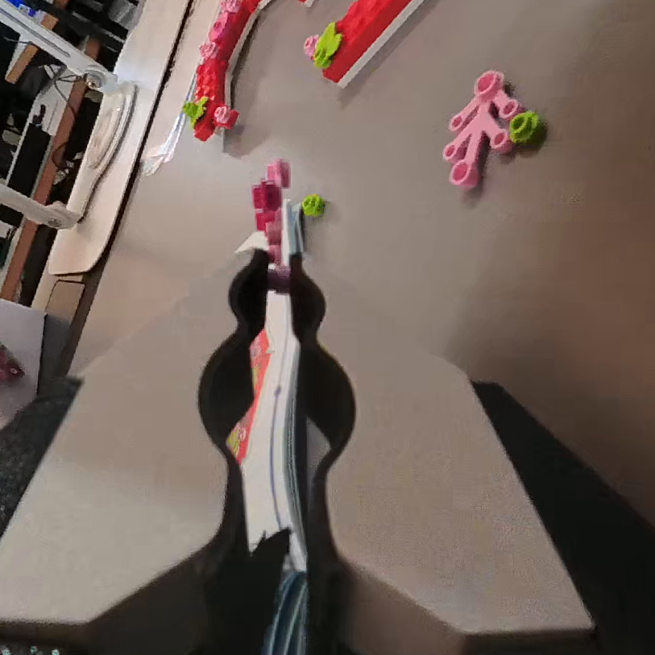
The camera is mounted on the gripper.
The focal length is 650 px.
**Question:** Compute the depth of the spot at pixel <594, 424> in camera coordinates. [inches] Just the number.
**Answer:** 4.8

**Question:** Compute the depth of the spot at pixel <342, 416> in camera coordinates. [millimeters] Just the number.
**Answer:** 96

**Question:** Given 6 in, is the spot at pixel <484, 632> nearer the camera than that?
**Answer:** yes

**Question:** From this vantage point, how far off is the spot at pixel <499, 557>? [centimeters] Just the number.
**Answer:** 7.3

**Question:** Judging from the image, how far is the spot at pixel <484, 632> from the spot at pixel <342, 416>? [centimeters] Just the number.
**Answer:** 3.7

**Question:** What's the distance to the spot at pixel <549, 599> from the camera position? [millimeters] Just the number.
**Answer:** 69

